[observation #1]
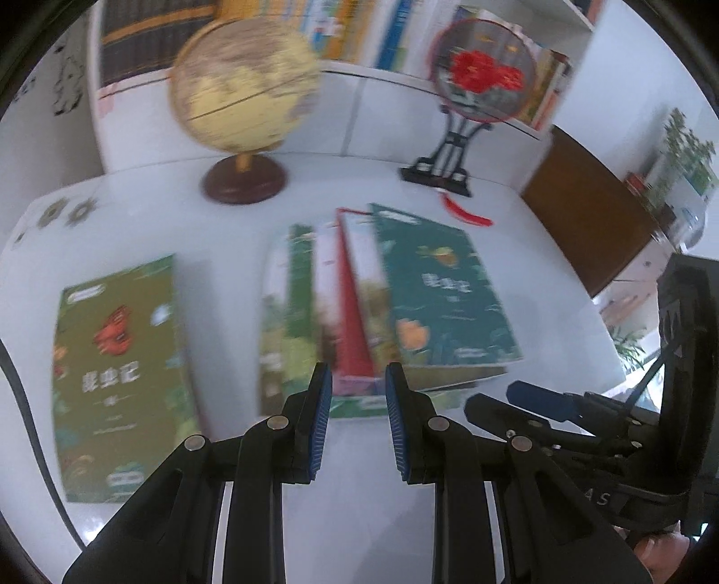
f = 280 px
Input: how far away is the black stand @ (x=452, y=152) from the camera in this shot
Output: Somewhere near 44.8 centimetres.
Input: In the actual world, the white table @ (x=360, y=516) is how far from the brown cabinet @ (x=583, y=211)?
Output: They're about 70.7 centimetres apart.
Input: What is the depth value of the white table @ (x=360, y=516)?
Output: It's about 17.3 centimetres away.
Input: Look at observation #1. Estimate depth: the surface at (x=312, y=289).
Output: It's 27.3 centimetres away.
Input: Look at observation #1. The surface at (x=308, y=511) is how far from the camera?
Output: Somewhere near 16.9 centimetres.
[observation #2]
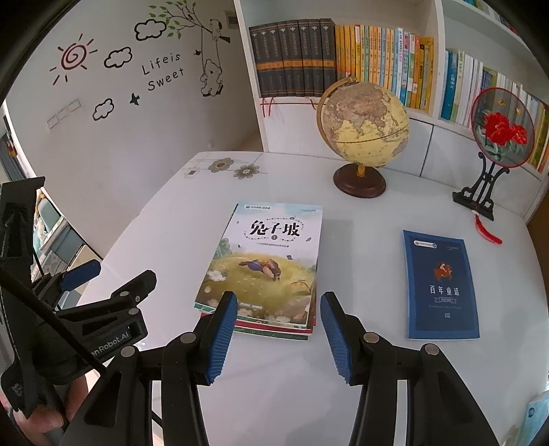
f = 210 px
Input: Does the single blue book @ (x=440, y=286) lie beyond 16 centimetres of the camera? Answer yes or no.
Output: Yes.
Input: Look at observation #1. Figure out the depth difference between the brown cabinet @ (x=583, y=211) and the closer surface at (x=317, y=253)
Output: It's 15.4 centimetres farther away.
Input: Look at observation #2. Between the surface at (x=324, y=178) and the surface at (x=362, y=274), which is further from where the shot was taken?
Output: I'd go with the surface at (x=324, y=178).
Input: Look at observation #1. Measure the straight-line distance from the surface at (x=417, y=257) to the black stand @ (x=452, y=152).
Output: Around 28.4 centimetres.
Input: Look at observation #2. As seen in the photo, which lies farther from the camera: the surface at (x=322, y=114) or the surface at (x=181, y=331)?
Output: The surface at (x=322, y=114) lies farther out.
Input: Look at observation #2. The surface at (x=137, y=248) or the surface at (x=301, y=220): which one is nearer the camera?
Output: I'd say the surface at (x=301, y=220).
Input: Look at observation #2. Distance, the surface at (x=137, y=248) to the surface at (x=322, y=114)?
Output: It's about 54.4 centimetres.
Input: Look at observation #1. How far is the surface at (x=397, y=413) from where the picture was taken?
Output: The camera is 8.9 centimetres from the surface at (x=397, y=413).
